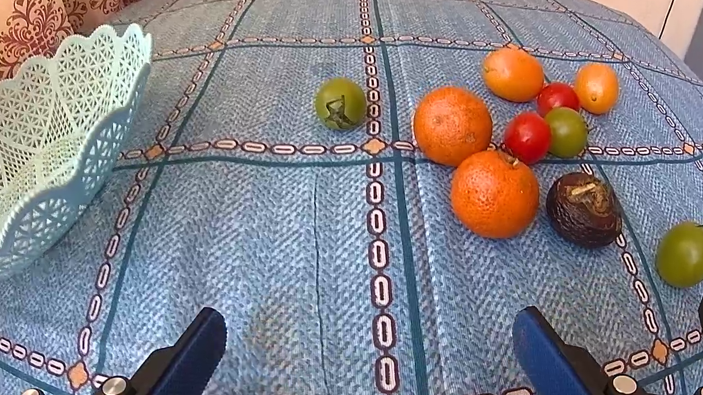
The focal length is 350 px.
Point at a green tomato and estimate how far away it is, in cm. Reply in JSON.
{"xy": [340, 104], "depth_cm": 17.6}
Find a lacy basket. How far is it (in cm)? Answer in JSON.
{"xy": [72, 124], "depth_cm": 18.8}
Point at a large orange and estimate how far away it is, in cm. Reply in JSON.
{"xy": [493, 189], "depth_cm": 13.2}
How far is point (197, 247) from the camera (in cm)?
14.3
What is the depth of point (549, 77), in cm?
24.1
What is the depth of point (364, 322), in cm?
12.8
